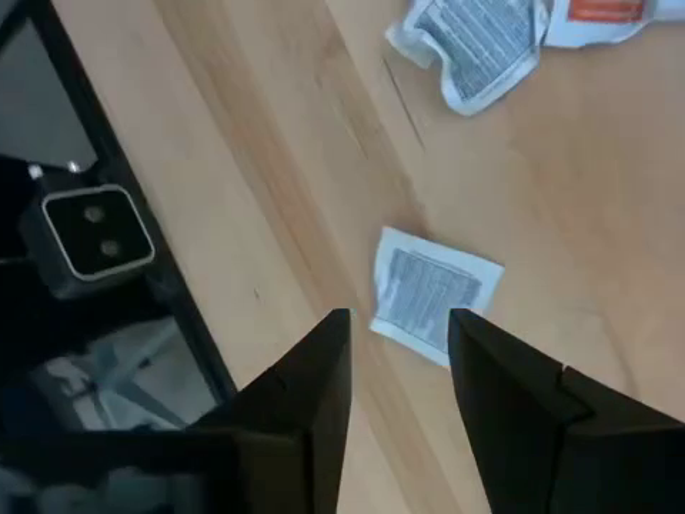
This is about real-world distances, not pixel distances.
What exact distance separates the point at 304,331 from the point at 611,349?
13.4 centimetres

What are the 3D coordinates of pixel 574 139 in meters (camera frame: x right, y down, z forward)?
(0.079, -0.040, 0.155)

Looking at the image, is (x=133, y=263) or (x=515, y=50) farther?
(x=133, y=263)

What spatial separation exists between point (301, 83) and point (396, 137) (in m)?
0.05

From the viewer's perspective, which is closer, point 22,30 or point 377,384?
point 377,384

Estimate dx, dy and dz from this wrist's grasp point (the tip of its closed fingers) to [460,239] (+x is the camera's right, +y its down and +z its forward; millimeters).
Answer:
(31, -26, 74)

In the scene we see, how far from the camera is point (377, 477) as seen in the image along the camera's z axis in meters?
0.23

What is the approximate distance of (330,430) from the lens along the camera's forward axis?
2.83 inches

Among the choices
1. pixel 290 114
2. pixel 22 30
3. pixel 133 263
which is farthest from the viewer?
pixel 22 30

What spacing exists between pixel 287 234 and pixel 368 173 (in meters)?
0.05

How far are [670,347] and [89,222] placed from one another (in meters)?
0.25

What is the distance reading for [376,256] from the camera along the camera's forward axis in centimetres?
20.0

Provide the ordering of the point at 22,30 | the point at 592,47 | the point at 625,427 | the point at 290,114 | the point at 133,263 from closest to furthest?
the point at 625,427, the point at 592,47, the point at 290,114, the point at 133,263, the point at 22,30

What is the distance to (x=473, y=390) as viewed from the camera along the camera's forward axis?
89 mm

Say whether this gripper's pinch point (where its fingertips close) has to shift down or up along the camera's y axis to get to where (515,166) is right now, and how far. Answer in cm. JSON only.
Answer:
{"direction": "up", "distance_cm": 5.2}

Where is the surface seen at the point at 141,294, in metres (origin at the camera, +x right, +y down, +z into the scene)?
(-0.118, 0.022, 0.280)

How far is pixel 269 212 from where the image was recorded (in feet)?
0.73

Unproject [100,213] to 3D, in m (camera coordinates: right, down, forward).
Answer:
(-0.118, -0.021, 0.232)

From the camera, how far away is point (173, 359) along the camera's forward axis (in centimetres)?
28.2

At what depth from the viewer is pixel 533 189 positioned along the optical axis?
6.49 inches

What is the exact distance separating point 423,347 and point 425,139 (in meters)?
0.09

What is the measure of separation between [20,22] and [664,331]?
0.36m

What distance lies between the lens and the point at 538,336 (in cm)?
17.7

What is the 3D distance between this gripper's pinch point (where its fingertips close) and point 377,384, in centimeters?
11.6

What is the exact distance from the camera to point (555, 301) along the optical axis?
0.17 meters

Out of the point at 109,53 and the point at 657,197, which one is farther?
the point at 109,53

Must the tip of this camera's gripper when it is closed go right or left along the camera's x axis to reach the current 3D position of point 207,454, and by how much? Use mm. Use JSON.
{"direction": "left", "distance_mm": 26}
